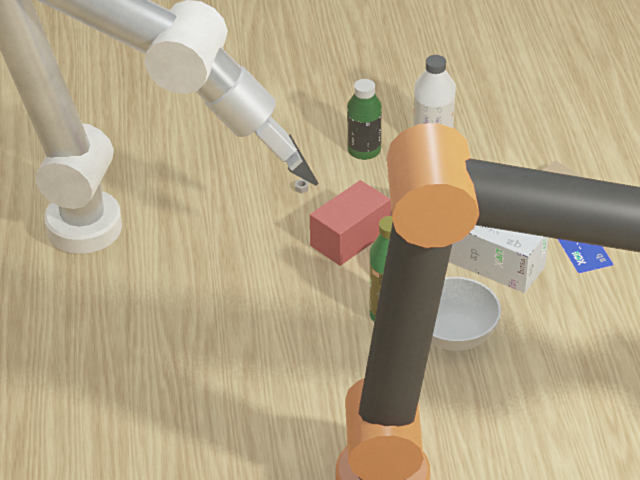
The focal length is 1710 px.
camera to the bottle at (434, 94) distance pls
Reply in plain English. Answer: The bottle at (434, 94) has a depth from the camera of 2.49 m.
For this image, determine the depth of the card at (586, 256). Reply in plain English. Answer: The camera is separated from the card at (586, 256) by 2.39 m.
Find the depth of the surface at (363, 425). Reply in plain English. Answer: In camera coordinates, the surface at (363, 425) has a depth of 1.99 m.
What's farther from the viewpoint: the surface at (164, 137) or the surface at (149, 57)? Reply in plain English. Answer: Depth comparison of the surface at (164, 137) and the surface at (149, 57): the farther is the surface at (164, 137).
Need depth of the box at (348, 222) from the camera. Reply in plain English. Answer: Along the camera's viewing axis, the box at (348, 222) is 2.36 m out.
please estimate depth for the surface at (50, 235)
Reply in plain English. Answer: From the lens, the surface at (50, 235) is about 2.41 m away.
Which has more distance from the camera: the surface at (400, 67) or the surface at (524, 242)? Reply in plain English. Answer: Of the surface at (524, 242) and the surface at (400, 67), the one with the larger depth is the surface at (400, 67).
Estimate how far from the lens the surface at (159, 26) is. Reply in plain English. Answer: The surface at (159, 26) sits 2.13 m from the camera.
